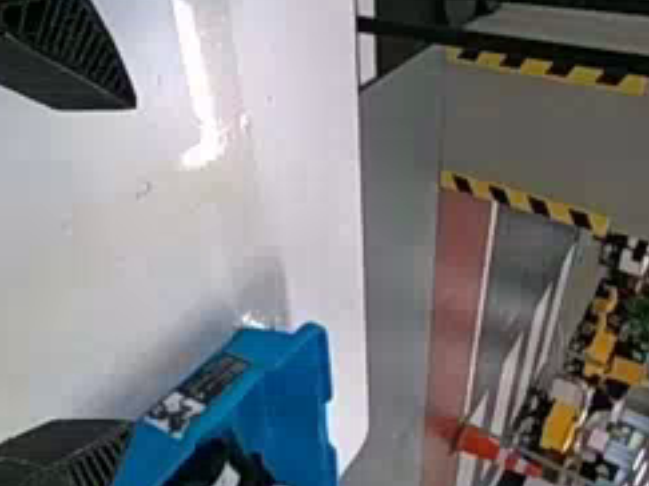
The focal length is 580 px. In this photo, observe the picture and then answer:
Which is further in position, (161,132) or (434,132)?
(434,132)

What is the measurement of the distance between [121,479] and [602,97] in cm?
225.2

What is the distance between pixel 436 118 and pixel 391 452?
2183mm

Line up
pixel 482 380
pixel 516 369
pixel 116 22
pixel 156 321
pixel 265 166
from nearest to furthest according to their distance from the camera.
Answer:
pixel 116 22 < pixel 156 321 < pixel 265 166 < pixel 482 380 < pixel 516 369

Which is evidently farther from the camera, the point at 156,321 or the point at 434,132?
the point at 434,132

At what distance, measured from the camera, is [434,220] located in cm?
297.3

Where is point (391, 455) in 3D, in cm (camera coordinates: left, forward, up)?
(-43.2, 366.6, -137.3)

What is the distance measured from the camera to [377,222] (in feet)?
8.025

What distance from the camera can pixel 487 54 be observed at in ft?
7.722

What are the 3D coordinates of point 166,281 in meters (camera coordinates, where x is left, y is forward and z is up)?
(0.121, 0.447, -0.030)

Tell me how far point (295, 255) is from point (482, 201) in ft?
10.131

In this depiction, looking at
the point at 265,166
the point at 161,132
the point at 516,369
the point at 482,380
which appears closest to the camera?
the point at 161,132

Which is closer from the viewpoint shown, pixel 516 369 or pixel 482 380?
pixel 482 380

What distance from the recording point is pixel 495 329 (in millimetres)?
4856

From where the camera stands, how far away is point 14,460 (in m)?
0.146

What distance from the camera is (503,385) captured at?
600.0 centimetres

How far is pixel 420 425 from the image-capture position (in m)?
3.997

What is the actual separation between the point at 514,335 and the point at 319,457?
17.541 ft

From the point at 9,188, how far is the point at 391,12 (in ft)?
6.285

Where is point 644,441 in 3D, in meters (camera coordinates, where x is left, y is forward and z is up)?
(-5.032, 8.768, -3.129)

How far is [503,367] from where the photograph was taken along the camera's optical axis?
223.73 inches

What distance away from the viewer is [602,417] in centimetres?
890.2

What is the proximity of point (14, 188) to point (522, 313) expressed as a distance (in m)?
5.724
